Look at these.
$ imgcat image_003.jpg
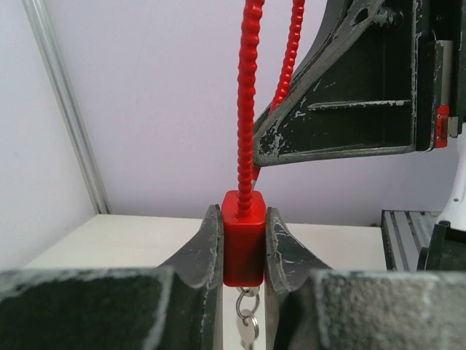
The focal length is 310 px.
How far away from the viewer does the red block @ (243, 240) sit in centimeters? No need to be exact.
About 12cm.
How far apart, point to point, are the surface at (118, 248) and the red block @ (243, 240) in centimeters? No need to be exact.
About 64cm.
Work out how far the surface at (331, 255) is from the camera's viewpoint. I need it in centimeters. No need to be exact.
About 56cm.
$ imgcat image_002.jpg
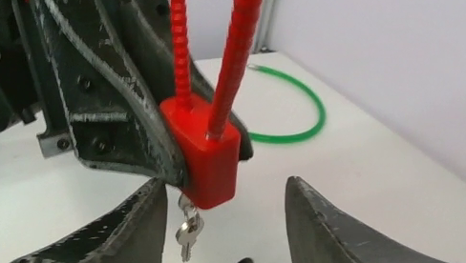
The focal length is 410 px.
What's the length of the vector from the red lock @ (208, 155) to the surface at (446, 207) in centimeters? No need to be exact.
About 62cm.
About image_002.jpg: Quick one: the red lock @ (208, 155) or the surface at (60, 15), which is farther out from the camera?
The surface at (60, 15).
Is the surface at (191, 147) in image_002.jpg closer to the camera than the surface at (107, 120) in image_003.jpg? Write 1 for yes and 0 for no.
1
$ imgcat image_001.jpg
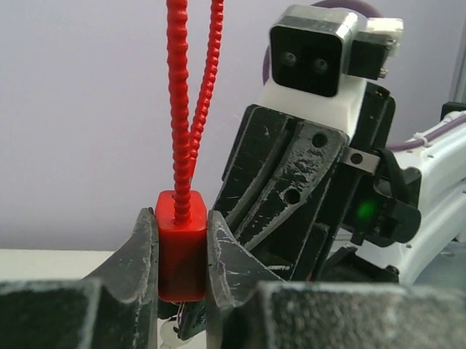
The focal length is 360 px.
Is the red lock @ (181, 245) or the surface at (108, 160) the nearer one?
The red lock @ (181, 245).
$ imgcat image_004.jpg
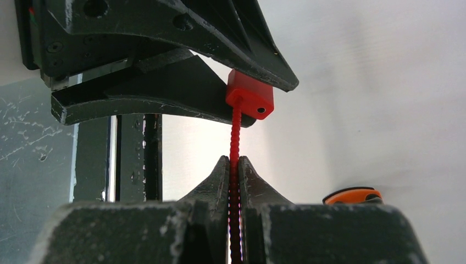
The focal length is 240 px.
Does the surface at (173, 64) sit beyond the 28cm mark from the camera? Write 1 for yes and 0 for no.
0
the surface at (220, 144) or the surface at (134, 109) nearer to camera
The surface at (134, 109).
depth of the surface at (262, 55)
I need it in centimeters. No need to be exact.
About 13cm.
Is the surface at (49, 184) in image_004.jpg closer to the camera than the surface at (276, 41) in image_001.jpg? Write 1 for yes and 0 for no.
0
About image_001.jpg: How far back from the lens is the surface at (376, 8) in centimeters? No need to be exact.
About 60cm.
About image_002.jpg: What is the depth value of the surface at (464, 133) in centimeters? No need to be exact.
About 70cm.
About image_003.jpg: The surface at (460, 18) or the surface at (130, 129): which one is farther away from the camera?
The surface at (130, 129).
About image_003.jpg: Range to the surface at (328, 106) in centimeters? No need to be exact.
About 14cm.
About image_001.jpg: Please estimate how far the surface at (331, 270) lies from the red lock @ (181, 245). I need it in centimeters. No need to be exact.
About 31cm.
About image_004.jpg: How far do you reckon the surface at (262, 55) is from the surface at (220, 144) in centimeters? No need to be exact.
About 16cm.
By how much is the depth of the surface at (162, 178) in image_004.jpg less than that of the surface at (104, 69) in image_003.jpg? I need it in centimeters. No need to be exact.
44cm.
